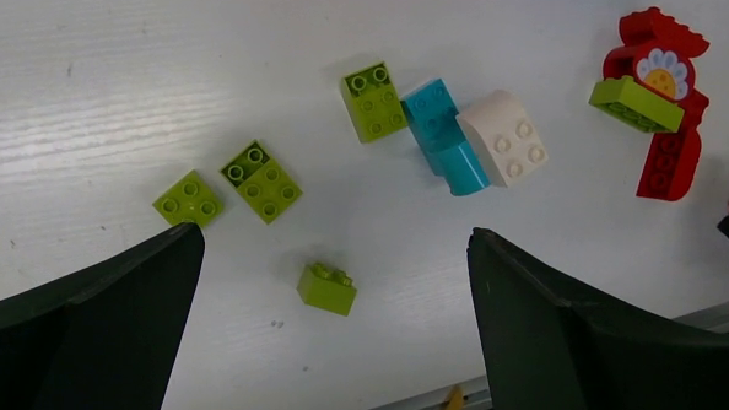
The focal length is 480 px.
If this photo were rotated 90 degrees counterclockwise, would the small red plastic brick at pixel (674, 154) end up nearer the bottom or top?
=> top
Would the small red plastic brick at pixel (674, 154) be cut away before the middle if you cropped the photo bit by bit from its left side?
=> no
Would a sideways shift to the camera's right take the gripper away from or toward the small lime brick at pixel (189, 201)?
=> away from
